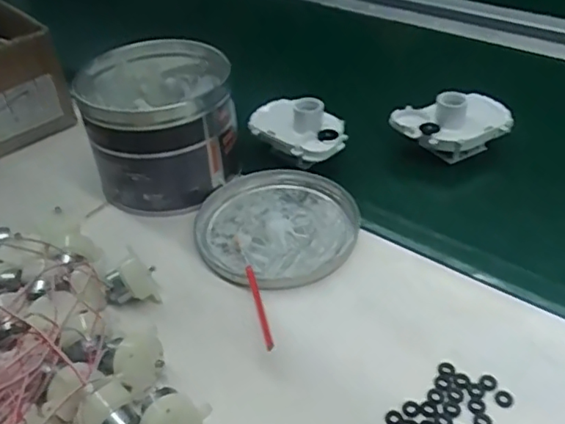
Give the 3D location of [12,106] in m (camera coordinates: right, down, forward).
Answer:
(-0.257, -0.101, 0.541)

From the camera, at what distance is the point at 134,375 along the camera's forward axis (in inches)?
13.57

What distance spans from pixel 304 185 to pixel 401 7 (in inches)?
19.84

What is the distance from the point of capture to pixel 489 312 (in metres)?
0.387

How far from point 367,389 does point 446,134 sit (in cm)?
26.2

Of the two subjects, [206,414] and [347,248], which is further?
[347,248]

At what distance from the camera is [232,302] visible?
0.393 metres

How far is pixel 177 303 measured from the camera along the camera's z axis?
0.412 m

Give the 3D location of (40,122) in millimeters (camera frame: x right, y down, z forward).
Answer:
(-244, -91, 573)

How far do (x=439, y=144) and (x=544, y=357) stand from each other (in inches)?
8.54

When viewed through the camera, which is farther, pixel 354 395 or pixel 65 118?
pixel 65 118

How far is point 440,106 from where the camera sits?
0.519 metres

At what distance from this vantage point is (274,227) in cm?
46.1

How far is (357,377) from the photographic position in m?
0.352

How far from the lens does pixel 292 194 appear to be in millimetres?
500

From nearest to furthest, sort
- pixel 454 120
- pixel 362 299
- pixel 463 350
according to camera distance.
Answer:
pixel 463 350, pixel 362 299, pixel 454 120

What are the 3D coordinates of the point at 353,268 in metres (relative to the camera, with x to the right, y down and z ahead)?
(0.053, 0.042, 0.427)

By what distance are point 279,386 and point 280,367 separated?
13mm

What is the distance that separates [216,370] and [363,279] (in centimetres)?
12.8

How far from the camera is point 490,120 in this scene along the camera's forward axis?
0.518m

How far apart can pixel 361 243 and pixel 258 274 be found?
0.085m

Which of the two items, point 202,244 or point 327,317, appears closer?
point 327,317

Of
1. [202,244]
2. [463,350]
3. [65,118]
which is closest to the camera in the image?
[463,350]
